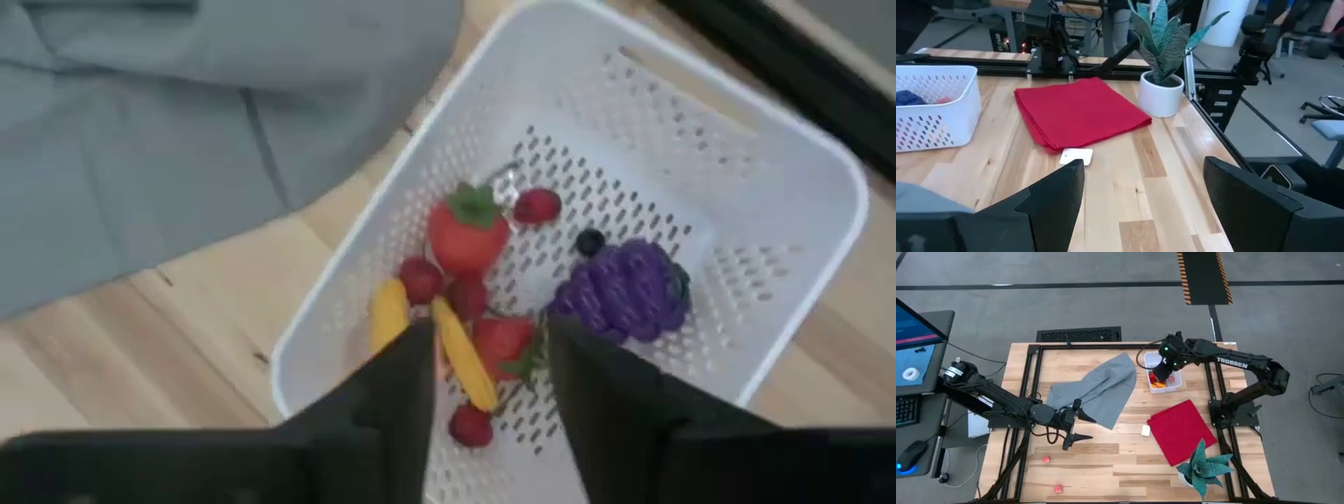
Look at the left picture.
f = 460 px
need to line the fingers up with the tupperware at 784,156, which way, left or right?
right

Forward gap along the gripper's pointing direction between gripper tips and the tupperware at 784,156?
7.6 cm

